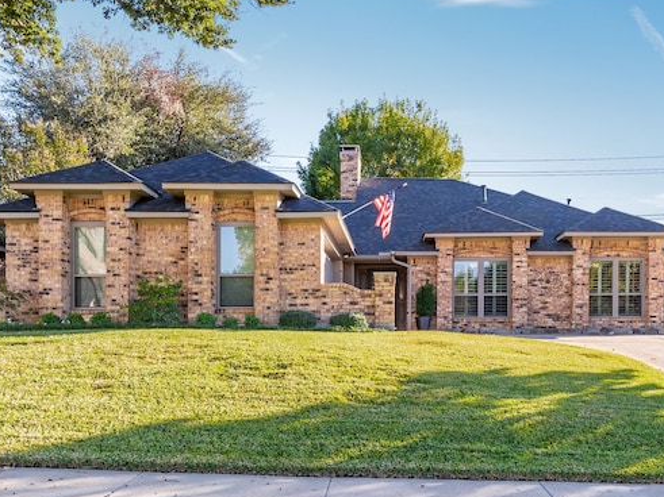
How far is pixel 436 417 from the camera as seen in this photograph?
6.72m

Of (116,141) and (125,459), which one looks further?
(116,141)

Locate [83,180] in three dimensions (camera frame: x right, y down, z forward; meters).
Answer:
(-5.92, -1.63, 14.19)

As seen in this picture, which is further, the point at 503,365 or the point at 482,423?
the point at 503,365

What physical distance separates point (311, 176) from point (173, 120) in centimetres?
1178

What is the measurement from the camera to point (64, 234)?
47.3ft

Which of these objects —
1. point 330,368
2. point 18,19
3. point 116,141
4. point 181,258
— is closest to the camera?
point 330,368

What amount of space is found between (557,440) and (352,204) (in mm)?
18042

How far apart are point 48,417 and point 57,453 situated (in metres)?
1.11

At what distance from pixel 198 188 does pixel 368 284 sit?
9088mm

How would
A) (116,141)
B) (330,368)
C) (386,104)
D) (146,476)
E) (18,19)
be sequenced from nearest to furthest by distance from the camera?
(146,476) < (330,368) < (18,19) < (116,141) < (386,104)

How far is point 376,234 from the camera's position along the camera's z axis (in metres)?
21.2

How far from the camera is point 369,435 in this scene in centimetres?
620

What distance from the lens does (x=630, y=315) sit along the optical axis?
18.4m

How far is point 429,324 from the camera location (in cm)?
1839

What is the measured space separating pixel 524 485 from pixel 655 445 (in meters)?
1.96

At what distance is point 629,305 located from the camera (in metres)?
18.4

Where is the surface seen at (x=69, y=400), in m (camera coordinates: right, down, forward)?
(-3.21, 1.86, 7.27)

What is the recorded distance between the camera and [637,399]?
7.83m

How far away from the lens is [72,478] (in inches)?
207

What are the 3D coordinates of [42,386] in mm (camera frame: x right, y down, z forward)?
(-3748, 1799, 7712)

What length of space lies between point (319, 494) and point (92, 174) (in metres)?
11.8

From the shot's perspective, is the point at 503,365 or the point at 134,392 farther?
the point at 503,365
